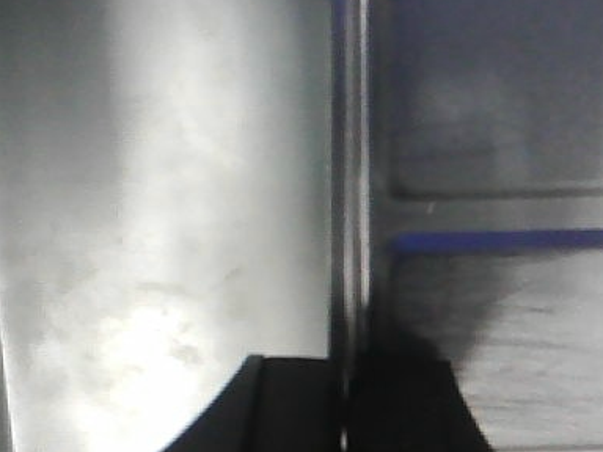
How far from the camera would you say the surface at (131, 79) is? about 11.2 inches
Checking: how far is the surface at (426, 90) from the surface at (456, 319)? about 1.6 inches
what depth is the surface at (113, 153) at about 11.2 inches
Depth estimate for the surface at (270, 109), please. about 10.6 inches
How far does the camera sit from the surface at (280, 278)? about 10.5 inches
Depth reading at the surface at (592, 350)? about 5.3 inches
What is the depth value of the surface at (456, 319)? about 5.2 inches
